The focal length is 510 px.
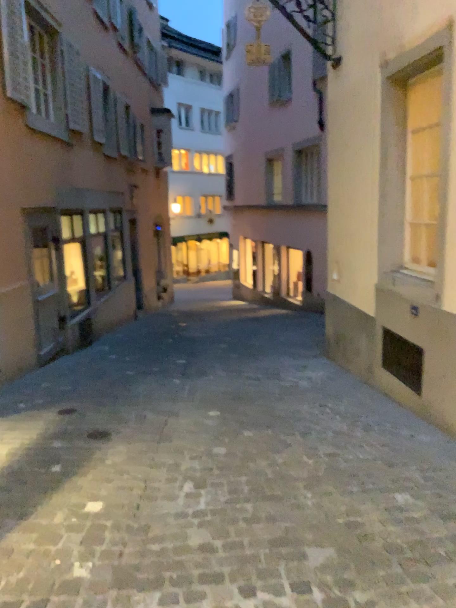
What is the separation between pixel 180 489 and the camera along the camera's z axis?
2.91m

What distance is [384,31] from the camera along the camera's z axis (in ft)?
14.5

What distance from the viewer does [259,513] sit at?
2.61 metres

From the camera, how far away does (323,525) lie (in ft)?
8.07

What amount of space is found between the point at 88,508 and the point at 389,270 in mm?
3301

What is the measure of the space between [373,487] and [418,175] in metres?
2.75

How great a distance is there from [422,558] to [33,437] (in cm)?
286

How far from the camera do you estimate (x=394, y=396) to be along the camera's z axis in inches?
175

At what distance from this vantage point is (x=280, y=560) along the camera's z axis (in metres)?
2.19

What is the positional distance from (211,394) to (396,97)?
324 cm

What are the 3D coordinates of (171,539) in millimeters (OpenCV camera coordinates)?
(-265, 1143, 2395)

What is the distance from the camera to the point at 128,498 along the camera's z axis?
2801 mm

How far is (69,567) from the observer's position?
218 centimetres

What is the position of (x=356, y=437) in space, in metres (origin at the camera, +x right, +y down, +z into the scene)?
(0.92, 1.00, 3.61)

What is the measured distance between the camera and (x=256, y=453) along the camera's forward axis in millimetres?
3395

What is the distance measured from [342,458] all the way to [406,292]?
1.57m

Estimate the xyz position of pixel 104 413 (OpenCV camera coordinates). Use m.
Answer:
(-1.08, 1.02, 4.45)

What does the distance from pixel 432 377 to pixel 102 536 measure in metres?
2.54
